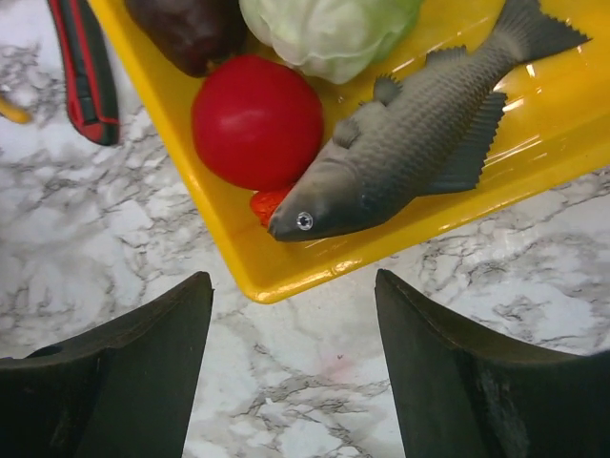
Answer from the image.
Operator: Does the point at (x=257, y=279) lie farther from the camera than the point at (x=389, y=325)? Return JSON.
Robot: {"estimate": true}
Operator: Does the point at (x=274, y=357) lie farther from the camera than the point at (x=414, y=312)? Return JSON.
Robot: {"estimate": true}
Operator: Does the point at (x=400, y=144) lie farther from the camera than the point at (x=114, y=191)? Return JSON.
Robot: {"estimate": false}
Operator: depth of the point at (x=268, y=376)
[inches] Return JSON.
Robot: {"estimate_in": 12.8}
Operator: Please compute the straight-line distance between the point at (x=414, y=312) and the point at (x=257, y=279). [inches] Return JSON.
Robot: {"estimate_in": 6.1}
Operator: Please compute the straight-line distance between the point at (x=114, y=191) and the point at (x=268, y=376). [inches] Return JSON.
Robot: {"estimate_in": 8.2}
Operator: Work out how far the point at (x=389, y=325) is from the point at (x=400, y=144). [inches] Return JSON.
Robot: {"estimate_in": 4.4}
